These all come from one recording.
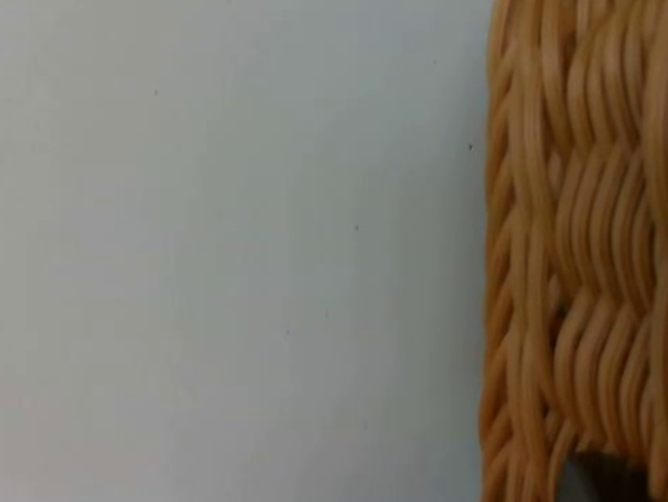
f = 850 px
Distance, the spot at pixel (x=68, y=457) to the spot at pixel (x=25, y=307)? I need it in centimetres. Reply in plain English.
Taking depth into account, the spot at pixel (x=68, y=457) and the spot at pixel (x=25, y=307) are 3.6 cm apart.

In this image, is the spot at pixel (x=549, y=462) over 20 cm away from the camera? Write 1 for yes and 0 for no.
0

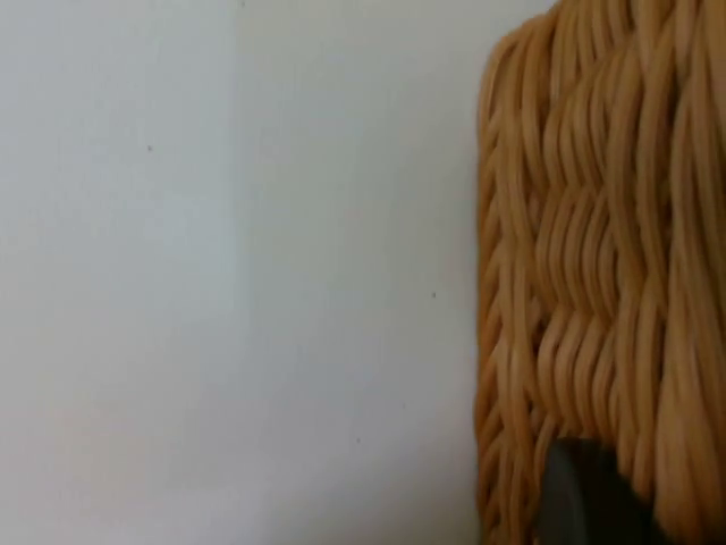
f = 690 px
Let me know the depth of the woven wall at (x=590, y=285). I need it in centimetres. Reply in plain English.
The picture puts the woven wall at (x=590, y=285) at a depth of 10.9 cm.

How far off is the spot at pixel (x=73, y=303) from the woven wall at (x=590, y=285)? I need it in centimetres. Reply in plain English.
A string stretched from the woven wall at (x=590, y=285) to the spot at pixel (x=73, y=303) would measure 8.5 cm.

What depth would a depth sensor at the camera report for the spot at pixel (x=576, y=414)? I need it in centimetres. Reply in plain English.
The picture puts the spot at pixel (x=576, y=414) at a depth of 11.4 cm.

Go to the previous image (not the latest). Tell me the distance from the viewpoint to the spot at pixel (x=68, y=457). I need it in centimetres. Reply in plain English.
The spot at pixel (x=68, y=457) lies at roughly 19.2 cm from the camera.

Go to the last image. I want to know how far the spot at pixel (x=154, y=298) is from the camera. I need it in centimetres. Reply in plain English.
The camera depth at the spot at pixel (x=154, y=298) is 12.5 cm.

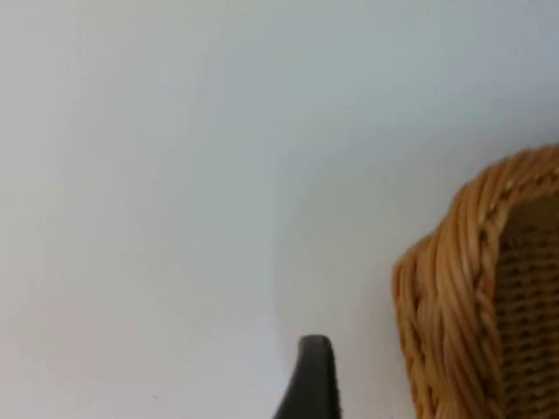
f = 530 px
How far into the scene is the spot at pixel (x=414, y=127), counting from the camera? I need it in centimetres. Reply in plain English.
Measured from the camera, the spot at pixel (x=414, y=127) is 24.4 cm away.

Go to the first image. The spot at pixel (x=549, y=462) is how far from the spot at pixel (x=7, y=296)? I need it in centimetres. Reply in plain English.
The real-world distance between the spot at pixel (x=7, y=296) and the spot at pixel (x=549, y=462) is approximately 11.7 cm.

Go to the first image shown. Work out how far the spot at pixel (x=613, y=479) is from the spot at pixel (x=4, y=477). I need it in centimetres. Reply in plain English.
A string stretched from the spot at pixel (x=613, y=479) to the spot at pixel (x=4, y=477) would measure 13.4 cm.

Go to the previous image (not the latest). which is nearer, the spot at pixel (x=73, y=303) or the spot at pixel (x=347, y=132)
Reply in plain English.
Looking at the spot at pixel (x=73, y=303) and the spot at pixel (x=347, y=132), what sits nearer the lens is the spot at pixel (x=73, y=303).

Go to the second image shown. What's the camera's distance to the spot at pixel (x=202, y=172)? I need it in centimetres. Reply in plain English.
By my estimate, the spot at pixel (x=202, y=172) is 12.7 cm from the camera.

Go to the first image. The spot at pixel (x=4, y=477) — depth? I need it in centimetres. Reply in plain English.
The spot at pixel (x=4, y=477) sits 18.4 cm from the camera.

